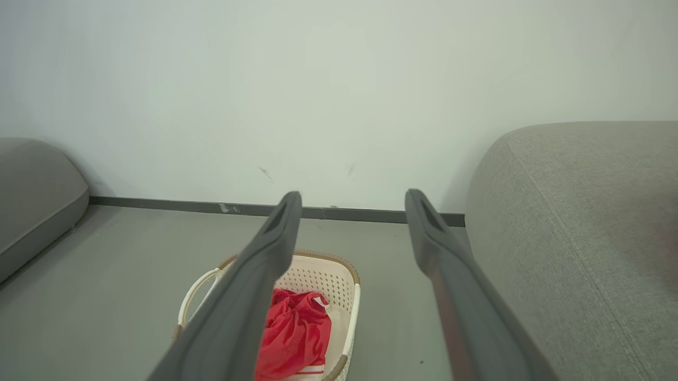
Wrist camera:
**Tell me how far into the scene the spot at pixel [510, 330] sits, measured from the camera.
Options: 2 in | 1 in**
2 in

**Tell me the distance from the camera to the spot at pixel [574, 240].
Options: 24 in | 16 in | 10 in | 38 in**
10 in

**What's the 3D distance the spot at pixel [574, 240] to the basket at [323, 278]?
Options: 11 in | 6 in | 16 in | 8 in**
16 in

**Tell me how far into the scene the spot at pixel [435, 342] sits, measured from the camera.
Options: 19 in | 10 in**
19 in

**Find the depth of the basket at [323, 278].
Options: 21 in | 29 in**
21 in

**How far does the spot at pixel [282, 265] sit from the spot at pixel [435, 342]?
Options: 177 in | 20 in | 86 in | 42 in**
20 in

